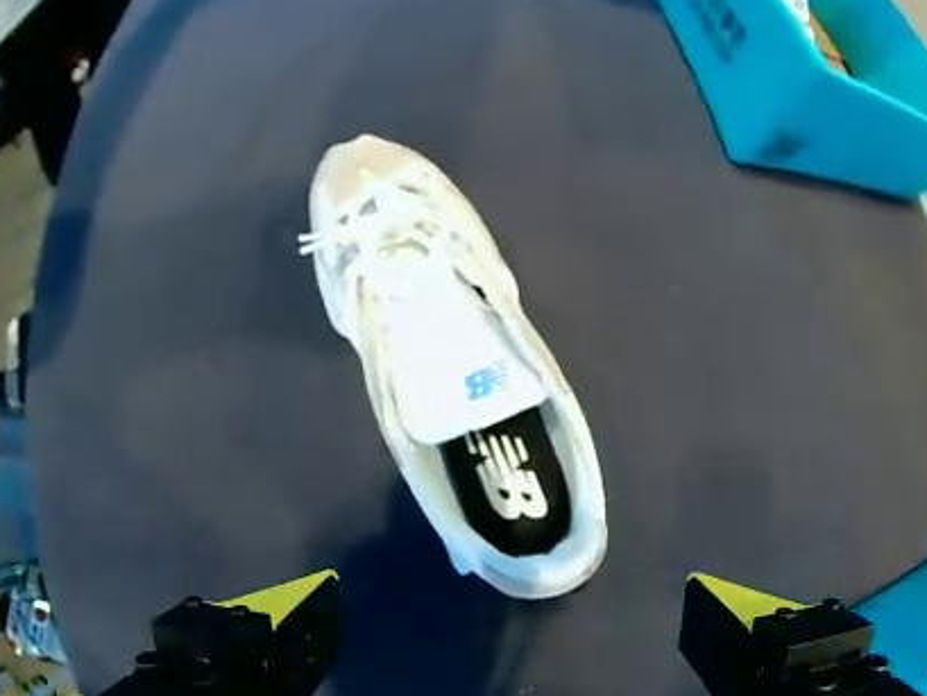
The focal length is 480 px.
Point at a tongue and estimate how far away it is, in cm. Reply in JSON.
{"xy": [461, 382], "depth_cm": 20.2}
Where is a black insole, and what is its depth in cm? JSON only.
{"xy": [506, 472], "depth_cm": 20.6}
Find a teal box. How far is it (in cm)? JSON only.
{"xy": [837, 128], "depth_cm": 27.6}
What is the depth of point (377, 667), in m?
0.274
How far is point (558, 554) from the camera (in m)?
0.201
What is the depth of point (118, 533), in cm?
25.4
